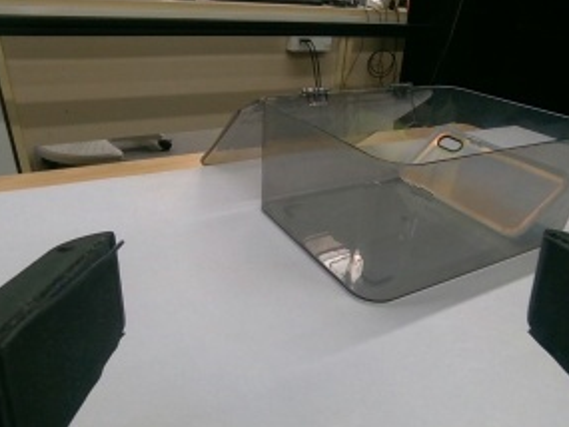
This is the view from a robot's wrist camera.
Query: Which is nearest the camera out of the box @ column 412, row 208 and the wooden bench @ column 154, row 72?
Result: box
Query: Calculate the distance from the surface at column 388, row 426 to the surface at column 22, row 366. Report lengths in centimetres. Digits only.
Result: 18.4
Query: The case @ column 494, row 178: less than 60 centimeters from camera?
Result: Yes.
Query: Say the depth of the surface at column 244, row 248. Report lengths in centimetres. Digits only.
Result: 33.3
Query: what is distance of the surface at column 344, row 412 to the camera
Report lengths in centimetres. Digits only.
Result: 20.8
